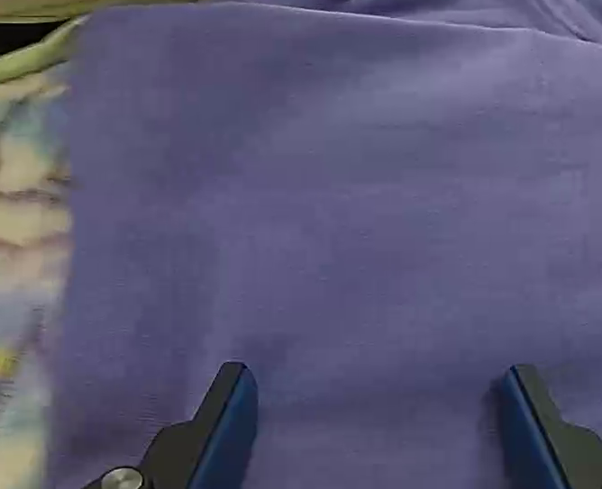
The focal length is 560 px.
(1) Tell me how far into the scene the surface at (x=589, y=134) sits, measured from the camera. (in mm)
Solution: 153 millimeters
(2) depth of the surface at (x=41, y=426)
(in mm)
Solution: 131 millimeters
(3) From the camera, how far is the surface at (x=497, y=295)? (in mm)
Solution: 127 millimeters
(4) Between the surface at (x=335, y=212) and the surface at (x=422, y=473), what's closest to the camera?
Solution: the surface at (x=422, y=473)
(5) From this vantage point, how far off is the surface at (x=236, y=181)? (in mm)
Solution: 150 millimeters
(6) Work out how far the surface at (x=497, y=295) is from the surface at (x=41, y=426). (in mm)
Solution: 123 millimeters
